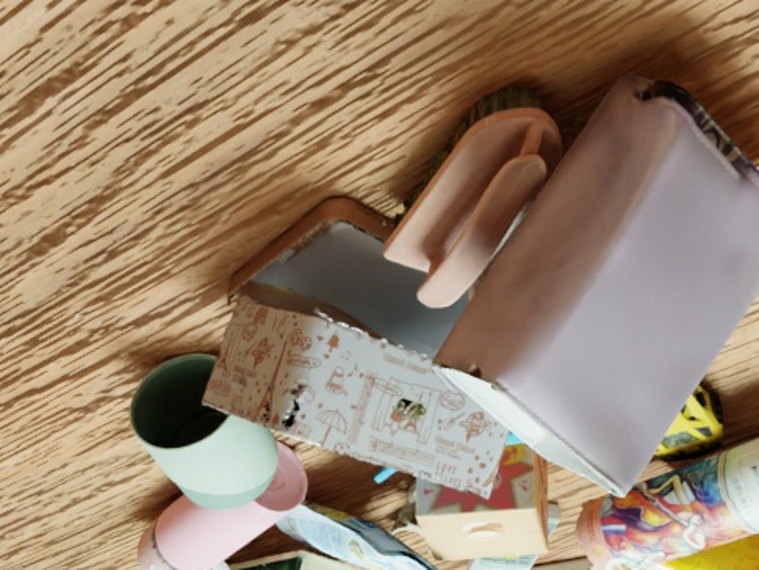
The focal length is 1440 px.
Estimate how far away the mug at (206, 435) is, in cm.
107.3
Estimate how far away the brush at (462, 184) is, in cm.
84.1
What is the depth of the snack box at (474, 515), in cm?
112.1
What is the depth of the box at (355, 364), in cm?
96.6
